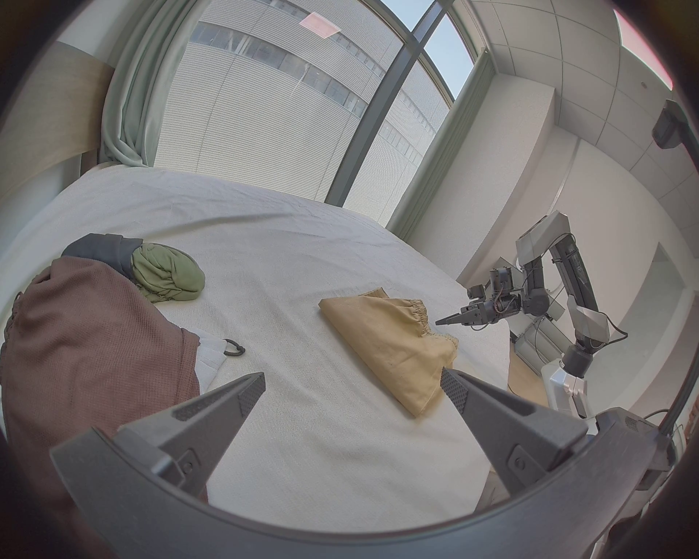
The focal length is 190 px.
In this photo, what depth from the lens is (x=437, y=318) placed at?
539 millimetres

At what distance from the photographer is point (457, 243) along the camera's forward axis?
1.842 meters

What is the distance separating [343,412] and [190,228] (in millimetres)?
488

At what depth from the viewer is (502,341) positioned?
665 mm

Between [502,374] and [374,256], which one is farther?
[374,256]

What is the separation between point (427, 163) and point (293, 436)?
6.931 feet

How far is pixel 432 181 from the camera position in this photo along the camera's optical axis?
1783mm

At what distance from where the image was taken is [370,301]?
38.5 centimetres

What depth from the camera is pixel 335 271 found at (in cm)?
50.5

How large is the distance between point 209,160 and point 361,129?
3.689ft

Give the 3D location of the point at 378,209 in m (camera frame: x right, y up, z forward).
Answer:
(0.290, 0.698, 1.796)

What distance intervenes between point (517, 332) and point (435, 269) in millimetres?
2008

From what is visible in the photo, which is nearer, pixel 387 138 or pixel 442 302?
pixel 442 302

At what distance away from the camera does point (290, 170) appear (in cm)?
120.7

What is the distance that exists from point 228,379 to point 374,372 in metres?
0.204

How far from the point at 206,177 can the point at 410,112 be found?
67.39 inches

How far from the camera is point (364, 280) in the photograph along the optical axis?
0.536 metres

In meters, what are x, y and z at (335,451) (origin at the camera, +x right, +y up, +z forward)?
(-0.015, -0.189, 0.162)

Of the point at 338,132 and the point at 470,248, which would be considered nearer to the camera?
the point at 338,132

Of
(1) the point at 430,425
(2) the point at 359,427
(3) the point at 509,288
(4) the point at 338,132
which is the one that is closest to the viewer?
(2) the point at 359,427

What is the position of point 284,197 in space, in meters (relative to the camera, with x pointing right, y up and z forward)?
(-0.378, 0.486, 1.017)

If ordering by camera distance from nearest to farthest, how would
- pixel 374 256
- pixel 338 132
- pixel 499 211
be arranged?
pixel 374 256
pixel 338 132
pixel 499 211

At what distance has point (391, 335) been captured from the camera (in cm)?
31.2
